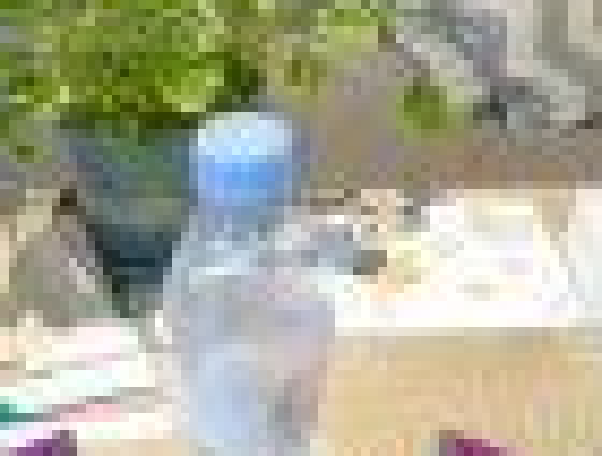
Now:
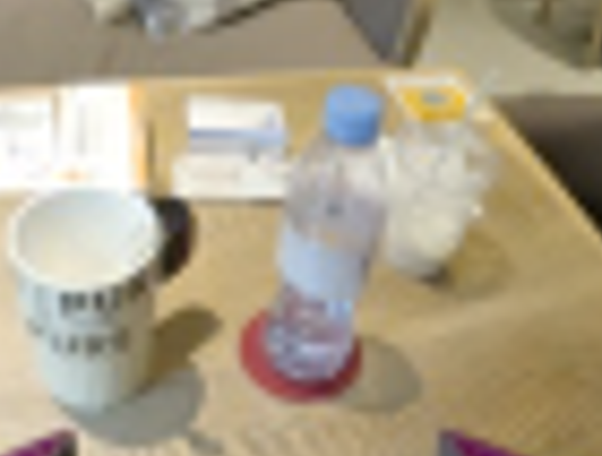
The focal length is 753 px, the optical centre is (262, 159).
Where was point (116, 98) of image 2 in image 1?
out of view
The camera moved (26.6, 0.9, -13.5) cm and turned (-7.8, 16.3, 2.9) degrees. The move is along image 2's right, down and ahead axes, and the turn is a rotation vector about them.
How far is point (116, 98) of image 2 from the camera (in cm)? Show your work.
Match in image 1: out of view, so can't triangulate
Depth by eye ≈ 68.7 cm
